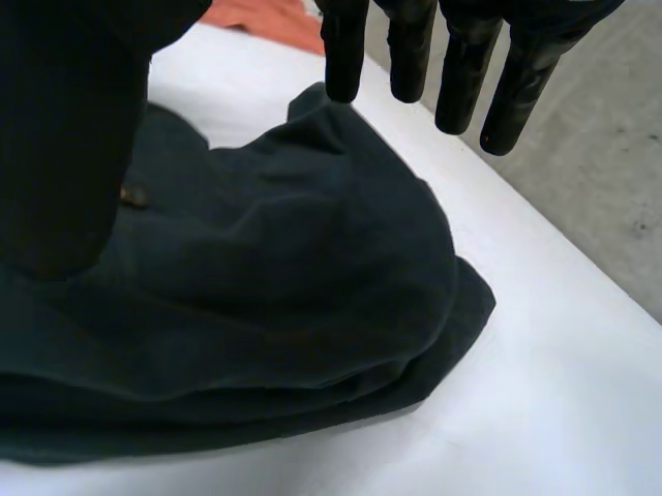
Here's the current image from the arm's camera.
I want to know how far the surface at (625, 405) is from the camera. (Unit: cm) 35.0 centimeters
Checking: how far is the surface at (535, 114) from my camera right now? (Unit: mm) 632 millimeters
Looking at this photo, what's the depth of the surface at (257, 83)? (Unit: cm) 47.9 centimeters
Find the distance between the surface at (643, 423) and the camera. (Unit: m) 0.345 meters
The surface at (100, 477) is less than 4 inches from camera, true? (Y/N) N
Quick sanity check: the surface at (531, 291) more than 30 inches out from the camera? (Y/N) N
